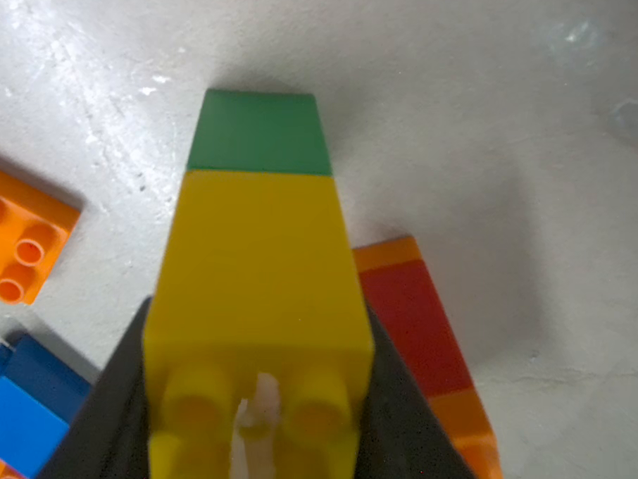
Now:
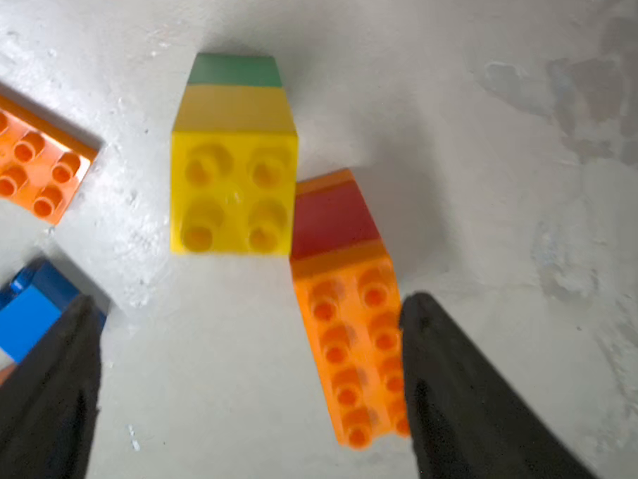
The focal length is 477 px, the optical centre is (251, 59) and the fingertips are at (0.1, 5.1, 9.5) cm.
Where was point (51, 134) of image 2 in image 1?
[12, 198]
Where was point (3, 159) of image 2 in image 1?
out of view
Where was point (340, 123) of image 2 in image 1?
[404, 180]
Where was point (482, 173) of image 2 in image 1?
[596, 243]
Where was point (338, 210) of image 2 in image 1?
[403, 317]
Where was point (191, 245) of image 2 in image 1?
out of view
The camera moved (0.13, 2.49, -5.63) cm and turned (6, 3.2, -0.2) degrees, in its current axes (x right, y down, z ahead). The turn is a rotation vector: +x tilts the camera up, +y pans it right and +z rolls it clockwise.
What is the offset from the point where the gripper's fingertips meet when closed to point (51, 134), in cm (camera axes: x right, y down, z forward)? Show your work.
In image 1: (12, 198)
Lens distortion: small
With the camera's turn undone = (12, 198) rotated by (-6, -3.2, 0.2) degrees = (-33, 259)
Parallax in y = 259 − 134 = 125 px
Pixels from centre = 259 − 59 = 200 px
Depth = (focal length × move down − pixels from centre × move ahead) ÷ parallax = (477 × 2.49 − 200 × (-5.63)) ÷ 125 = (1187.73 − (-1126)) ÷ 125 = 2313.73 ÷ 125 = 18.5 cm
Right of the camera ≈ -7.8 cm
Down from the camera ≈ 2.7 cm
Offset = (right, down, depth) − fingertips = (-7.8, 2.7, 18.5) − (0.1, 5.1, 9.5) = (-7.9, -2.4, 9.0) cm
Between the fingers? no
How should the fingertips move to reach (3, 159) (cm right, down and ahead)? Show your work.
In image 1: out of view, so can't triangulate
Depth ≈ 18.9 cm
Right of the camera ≈ -9.8 cm
Down from the camera ≈ 3.7 cm
Offset = (right, down, depth) − fingertips = (-9.8, 3.7, 18.9) − (0.1, 5.1, 9.5) = (-9.9, -1.4, 9.4) cm
Between the fingers? no
